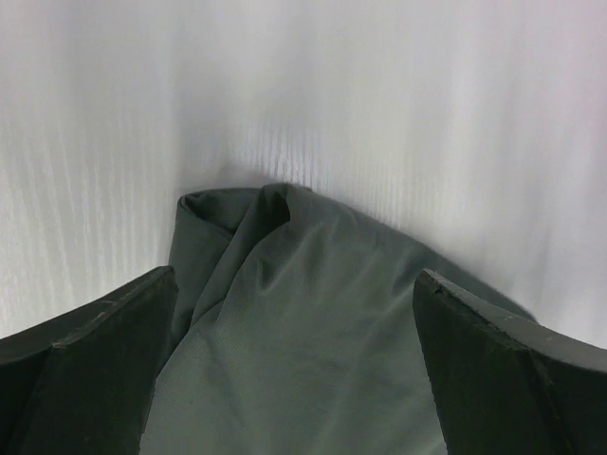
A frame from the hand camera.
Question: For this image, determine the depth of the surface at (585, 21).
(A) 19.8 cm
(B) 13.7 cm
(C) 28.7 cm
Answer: C

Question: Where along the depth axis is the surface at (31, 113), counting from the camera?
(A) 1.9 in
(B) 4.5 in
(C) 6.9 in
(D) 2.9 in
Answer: C

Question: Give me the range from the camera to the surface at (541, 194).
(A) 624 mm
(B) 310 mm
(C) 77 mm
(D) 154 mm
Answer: B

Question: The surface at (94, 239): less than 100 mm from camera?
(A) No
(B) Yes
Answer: A

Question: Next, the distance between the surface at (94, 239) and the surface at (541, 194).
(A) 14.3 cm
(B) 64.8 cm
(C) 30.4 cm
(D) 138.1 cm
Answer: C

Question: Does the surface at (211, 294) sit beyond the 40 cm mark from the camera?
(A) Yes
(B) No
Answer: B

